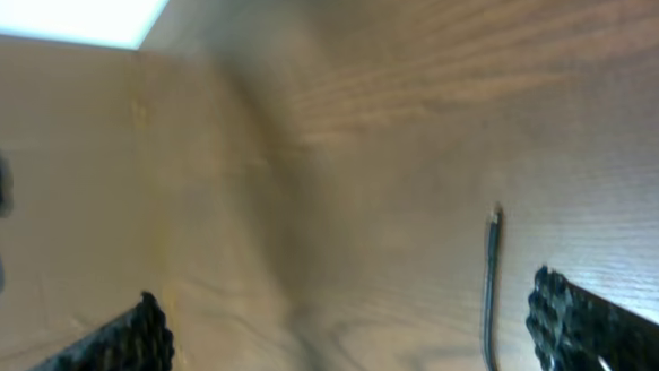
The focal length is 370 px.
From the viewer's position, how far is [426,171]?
0.974ft

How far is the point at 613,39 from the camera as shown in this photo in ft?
0.64

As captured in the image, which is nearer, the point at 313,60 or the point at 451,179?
the point at 451,179

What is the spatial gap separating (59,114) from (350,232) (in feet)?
2.44

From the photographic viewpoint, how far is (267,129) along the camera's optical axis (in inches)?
18.71

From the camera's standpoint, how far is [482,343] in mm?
276

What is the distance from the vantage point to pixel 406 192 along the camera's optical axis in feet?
1.03

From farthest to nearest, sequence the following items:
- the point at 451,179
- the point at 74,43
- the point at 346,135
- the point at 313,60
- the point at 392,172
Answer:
the point at 74,43
the point at 313,60
the point at 346,135
the point at 392,172
the point at 451,179

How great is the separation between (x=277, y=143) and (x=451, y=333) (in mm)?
290

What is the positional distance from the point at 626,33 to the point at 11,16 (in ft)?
3.09

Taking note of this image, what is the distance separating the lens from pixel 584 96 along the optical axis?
20.9cm

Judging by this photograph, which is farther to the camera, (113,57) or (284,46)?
(113,57)

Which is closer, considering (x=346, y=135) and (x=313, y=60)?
(x=346, y=135)

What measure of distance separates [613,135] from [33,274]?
938 mm

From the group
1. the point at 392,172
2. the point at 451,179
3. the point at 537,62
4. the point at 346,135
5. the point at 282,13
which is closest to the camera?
the point at 537,62

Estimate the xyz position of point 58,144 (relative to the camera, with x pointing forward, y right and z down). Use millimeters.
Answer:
(773, -569, -87)

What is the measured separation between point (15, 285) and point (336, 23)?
2.599ft

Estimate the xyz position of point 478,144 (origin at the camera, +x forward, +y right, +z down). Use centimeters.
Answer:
(26.0, 10.7, -3.0)

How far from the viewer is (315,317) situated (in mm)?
439

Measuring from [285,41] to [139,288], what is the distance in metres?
0.69

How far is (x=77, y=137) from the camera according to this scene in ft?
2.61

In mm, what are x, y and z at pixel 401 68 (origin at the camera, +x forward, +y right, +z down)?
(305, 61, -98)

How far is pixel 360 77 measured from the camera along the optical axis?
342mm
